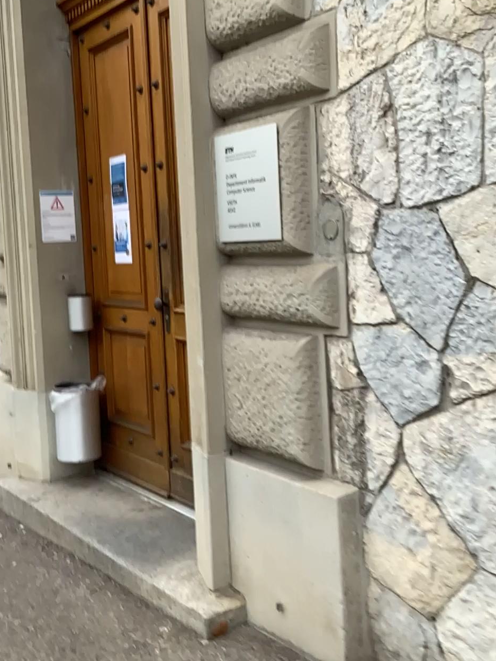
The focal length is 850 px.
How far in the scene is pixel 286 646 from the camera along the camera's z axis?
310 cm

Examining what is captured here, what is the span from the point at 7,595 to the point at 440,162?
2.74 metres

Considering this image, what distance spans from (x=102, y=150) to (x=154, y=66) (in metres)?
0.83

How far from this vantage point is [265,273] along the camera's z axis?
9.93 feet

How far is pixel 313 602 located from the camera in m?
2.95

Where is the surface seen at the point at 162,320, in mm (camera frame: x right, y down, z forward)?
(-436, -50, 4326)

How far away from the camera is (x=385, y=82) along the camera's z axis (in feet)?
8.29

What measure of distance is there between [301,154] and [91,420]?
264 cm

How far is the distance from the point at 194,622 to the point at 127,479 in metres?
1.69

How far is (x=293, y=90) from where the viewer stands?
2.83 metres

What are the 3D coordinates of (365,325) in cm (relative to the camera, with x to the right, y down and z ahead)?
(37, -2, 270)

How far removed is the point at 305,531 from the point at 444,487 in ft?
2.04

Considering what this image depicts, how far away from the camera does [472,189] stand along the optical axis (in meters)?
2.30

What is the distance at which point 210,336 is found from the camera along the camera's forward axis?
3.31 m

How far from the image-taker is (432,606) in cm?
261

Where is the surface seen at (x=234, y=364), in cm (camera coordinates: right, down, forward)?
(-5, 13, 324)

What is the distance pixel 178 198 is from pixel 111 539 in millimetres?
1762

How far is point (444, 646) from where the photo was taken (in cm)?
259
